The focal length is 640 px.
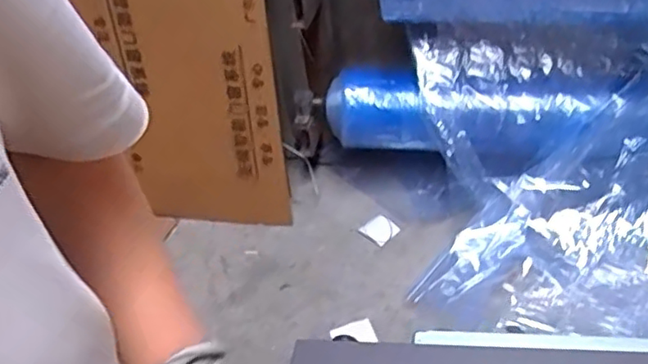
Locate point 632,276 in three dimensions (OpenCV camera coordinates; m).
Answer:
(0.814, 0.247, 1.573)

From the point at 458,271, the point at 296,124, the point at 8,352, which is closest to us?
the point at 8,352

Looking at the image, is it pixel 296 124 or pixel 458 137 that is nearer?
pixel 458 137

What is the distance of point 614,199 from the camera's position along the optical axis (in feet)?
5.58

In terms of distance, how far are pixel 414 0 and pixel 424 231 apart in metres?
0.65

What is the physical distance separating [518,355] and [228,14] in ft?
4.40

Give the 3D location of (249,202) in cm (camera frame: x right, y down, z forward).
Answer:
(-19.7, 6.0, 182.9)

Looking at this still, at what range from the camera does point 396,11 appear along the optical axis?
1.56m

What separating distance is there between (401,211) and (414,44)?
48.1 centimetres

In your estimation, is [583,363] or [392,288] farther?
[392,288]

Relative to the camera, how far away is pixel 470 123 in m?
1.77

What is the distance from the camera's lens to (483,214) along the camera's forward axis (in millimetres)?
1756

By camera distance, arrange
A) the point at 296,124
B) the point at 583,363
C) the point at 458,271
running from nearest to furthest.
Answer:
the point at 583,363, the point at 458,271, the point at 296,124

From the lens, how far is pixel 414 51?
5.755 ft

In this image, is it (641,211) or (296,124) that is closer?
(641,211)

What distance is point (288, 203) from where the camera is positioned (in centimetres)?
186.2

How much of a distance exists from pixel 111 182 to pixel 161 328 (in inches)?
3.42

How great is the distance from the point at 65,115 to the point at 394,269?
4.809 feet

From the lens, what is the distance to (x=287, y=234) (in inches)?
73.17

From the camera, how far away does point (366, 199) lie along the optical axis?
1.93 m

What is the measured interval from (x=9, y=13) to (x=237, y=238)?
5.176 feet

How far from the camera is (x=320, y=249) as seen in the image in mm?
1794

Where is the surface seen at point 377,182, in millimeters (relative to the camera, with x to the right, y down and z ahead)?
(172, 1, 1995)
